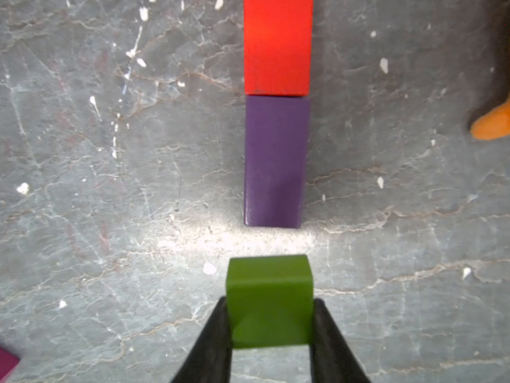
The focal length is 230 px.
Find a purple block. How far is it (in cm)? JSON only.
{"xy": [274, 162], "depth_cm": 11.2}
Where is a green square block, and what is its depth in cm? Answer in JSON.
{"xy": [269, 291], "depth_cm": 8.1}
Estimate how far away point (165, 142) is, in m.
0.125
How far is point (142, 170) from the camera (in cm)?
12.9
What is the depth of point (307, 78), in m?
0.104
